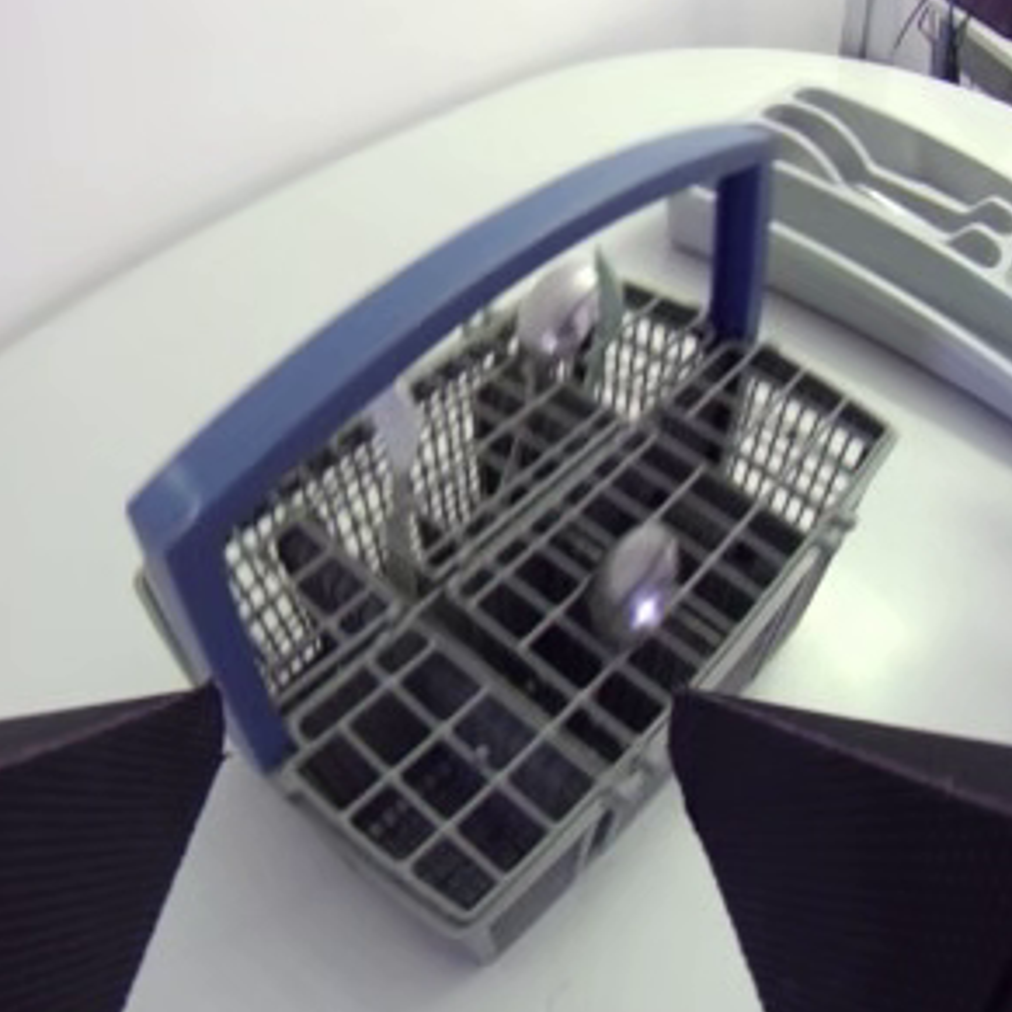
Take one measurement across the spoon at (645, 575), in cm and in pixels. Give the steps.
Physical span ~ 3.3 cm
Opposite edges: (593, 628), (679, 542)
Span in pixels = sqrt((679 - 593)**2 + (628 - 542)**2) = 122 px
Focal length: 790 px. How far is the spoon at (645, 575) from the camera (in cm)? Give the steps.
Depth = focal length * physical span / span in pixels = 790 * 3.3 / 122 = 21.4 cm
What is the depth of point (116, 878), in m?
0.073
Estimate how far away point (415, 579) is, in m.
0.224
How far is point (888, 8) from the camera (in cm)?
72.8
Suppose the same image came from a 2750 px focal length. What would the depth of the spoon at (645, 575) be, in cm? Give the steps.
Depth = focal length * physical span / span in pixels = 2750 * 3.3 / 122 = 74.4 cm
